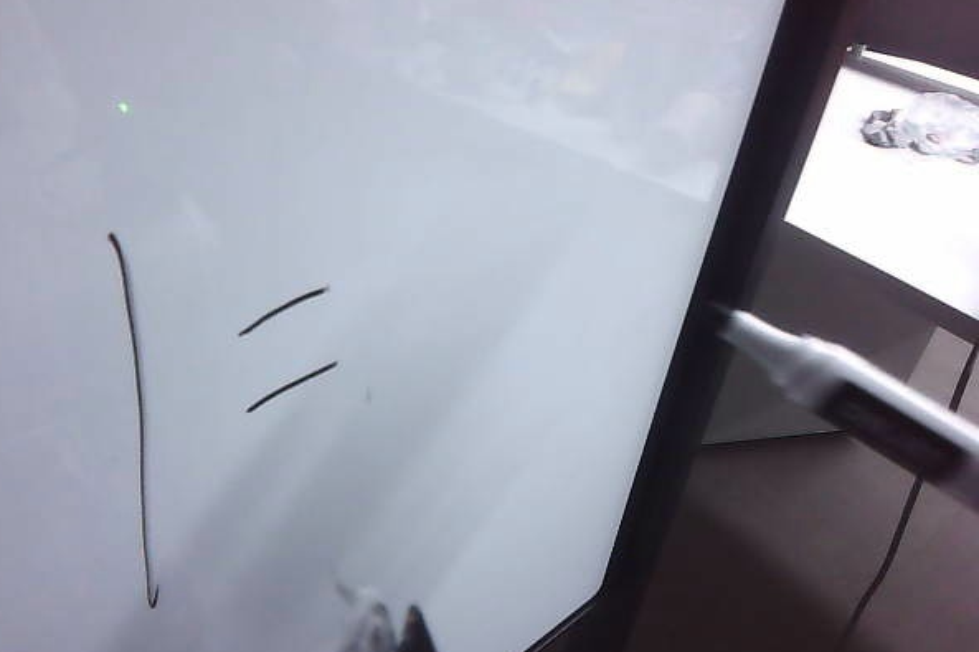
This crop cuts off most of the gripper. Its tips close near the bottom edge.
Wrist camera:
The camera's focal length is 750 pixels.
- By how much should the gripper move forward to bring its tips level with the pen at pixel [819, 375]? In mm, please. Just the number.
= 65
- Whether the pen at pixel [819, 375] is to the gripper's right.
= yes
